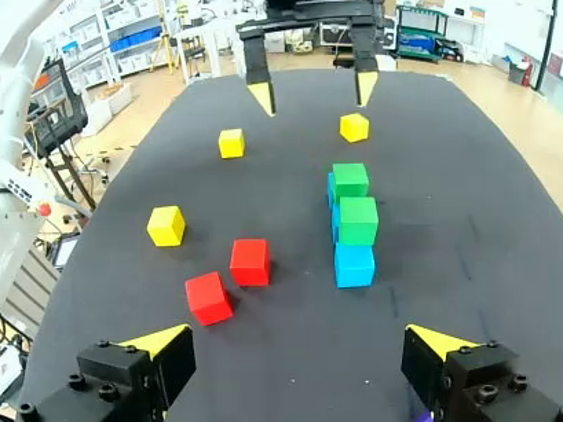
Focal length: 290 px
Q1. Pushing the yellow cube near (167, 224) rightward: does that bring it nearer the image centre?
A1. yes

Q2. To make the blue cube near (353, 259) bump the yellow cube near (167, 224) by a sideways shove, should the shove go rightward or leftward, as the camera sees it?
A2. leftward

